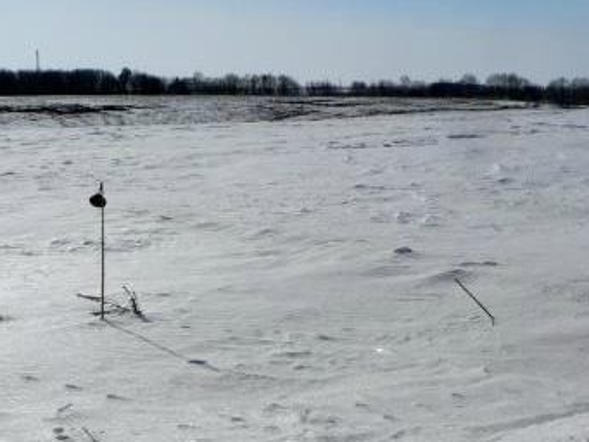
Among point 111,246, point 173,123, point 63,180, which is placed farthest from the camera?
point 173,123

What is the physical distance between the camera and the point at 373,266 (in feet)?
27.5

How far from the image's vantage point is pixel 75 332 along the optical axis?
596 centimetres

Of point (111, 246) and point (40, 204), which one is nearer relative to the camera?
point (111, 246)

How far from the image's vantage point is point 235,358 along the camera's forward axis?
5.53 meters

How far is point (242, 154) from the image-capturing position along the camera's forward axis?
66.9 ft

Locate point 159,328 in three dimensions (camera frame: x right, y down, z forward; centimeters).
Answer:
(-84, 67, 616)

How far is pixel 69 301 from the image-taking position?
6.96m

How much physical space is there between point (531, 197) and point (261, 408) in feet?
30.3

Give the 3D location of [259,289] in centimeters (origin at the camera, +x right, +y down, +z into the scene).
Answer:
(-26, 52, 755)

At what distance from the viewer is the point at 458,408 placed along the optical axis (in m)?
4.73

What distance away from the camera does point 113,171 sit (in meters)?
17.6

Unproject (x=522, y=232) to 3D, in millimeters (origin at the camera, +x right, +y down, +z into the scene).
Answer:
(2403, 118, 10524)

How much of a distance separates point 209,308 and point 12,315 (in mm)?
1312

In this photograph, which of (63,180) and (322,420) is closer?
(322,420)

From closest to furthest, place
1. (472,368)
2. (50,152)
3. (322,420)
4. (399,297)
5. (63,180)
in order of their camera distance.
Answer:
1. (322,420)
2. (472,368)
3. (399,297)
4. (63,180)
5. (50,152)

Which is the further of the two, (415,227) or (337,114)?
(337,114)

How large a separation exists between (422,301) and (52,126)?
25070mm

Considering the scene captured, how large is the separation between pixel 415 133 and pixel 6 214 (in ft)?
45.8

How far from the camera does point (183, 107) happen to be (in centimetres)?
4110

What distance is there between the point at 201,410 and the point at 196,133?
72.9ft

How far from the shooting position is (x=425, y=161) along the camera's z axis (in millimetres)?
17978

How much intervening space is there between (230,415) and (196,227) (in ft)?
22.4
